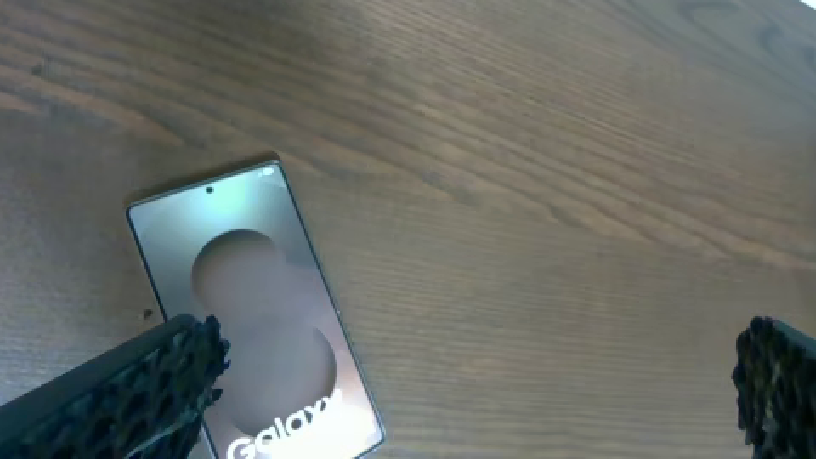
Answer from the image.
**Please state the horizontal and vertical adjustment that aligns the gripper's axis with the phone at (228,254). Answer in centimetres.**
Left 12.7cm / down 9.6cm

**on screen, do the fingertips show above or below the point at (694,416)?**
Above

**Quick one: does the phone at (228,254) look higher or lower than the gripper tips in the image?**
Higher

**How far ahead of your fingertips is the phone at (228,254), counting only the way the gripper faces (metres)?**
Roughly 0.157m

